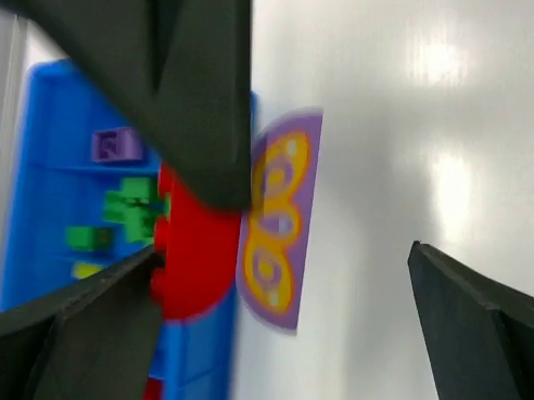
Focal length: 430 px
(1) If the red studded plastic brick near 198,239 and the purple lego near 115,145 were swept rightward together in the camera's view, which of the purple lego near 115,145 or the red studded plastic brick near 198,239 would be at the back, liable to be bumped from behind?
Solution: the purple lego
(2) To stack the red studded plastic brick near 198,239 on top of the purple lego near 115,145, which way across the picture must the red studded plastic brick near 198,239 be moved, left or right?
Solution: left
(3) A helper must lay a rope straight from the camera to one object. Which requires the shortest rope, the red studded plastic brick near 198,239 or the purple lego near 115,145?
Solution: the red studded plastic brick
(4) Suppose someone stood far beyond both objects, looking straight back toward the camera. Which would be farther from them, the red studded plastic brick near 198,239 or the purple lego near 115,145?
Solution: the red studded plastic brick
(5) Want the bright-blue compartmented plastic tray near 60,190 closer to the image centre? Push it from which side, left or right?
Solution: left
